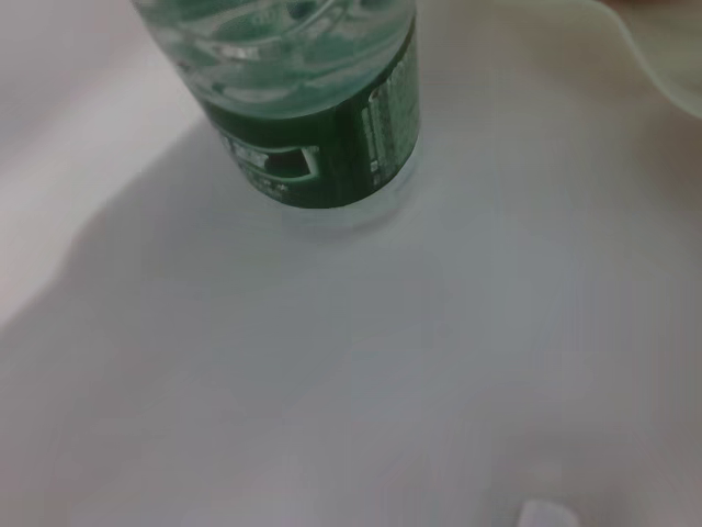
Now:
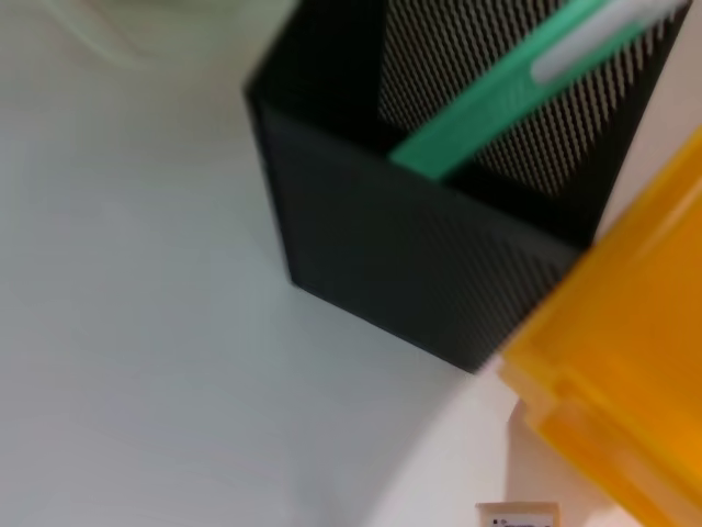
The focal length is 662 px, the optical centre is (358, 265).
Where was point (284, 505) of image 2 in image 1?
out of view
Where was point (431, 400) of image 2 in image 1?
out of view
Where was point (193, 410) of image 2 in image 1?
[638, 501]
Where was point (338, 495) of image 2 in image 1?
out of view
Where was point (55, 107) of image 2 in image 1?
[506, 113]
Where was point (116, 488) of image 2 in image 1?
out of view
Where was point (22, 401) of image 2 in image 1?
[450, 439]
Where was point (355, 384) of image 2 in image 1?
out of view
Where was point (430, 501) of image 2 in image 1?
out of view
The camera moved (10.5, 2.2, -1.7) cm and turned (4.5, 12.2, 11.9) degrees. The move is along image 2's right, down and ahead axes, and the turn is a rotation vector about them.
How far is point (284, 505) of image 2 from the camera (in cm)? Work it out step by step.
Match in image 1: out of view, so can't triangulate
Depth by eye ≈ 20.6 cm
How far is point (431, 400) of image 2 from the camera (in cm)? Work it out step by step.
Match in image 1: out of view, so can't triangulate
Depth by eye ≈ 21.9 cm
